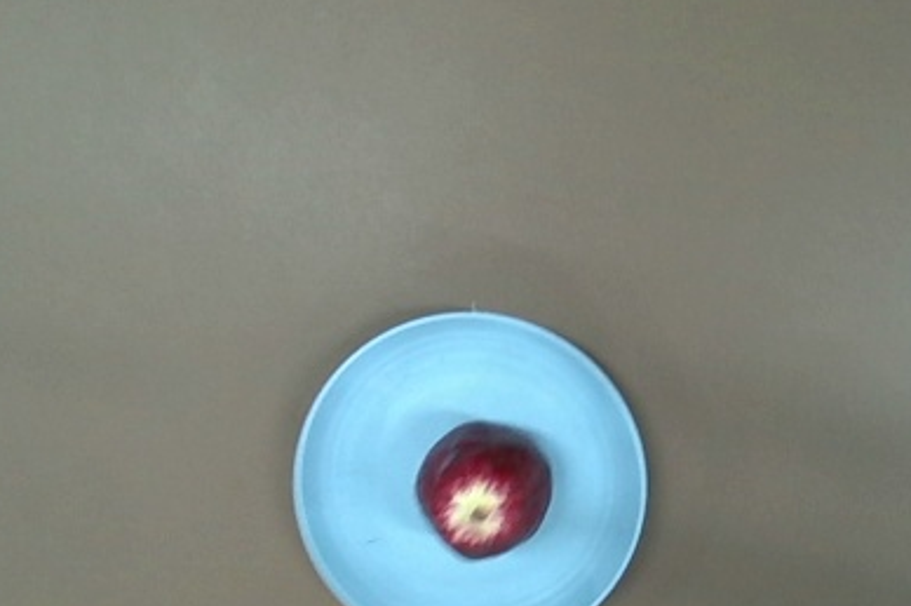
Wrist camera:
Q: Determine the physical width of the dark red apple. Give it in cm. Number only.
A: 6.8
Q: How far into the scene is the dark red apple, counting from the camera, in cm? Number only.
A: 45.4
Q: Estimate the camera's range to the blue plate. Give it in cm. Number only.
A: 52.5
